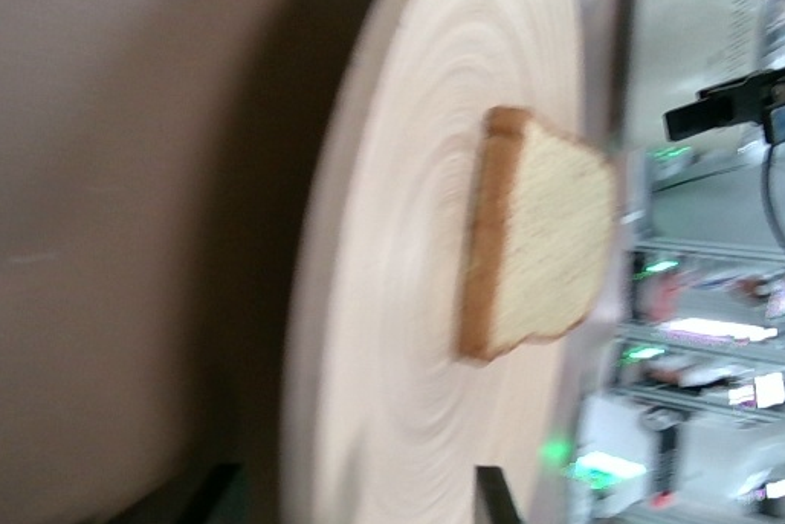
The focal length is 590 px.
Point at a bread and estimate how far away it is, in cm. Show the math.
Pixel: (547, 185)
Endpoints: (526, 338), (555, 131)
Size in the image = √((555 - 526)² + (338 - 131)²) = 209 px
Physical size ≈ 10.4 cm
Depth = focal length × physical size / size in the image = 590 × 10.4 / 209 = 29.4 cm
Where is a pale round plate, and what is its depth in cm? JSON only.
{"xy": [472, 25], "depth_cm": 21.4}
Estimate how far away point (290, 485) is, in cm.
11.9
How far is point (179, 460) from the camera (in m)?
0.143
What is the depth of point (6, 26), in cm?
9.5
